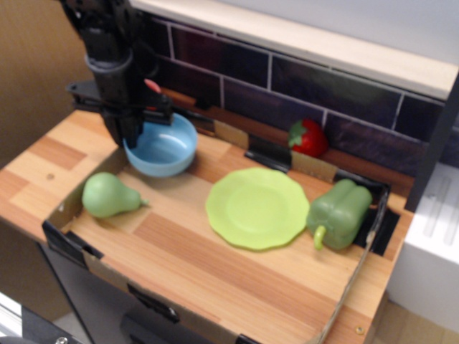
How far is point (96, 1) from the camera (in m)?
0.298
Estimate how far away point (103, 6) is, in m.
0.313
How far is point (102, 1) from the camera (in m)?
0.297
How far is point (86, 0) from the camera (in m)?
0.302
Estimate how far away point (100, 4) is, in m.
0.308
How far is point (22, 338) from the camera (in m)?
0.259
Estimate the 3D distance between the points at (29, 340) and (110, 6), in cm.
22.6
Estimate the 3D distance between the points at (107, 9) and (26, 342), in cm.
23.1
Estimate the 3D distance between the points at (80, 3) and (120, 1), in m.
0.028
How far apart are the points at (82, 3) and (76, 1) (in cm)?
0.5
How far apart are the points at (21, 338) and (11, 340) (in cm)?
0.6
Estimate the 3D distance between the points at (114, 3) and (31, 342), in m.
0.232
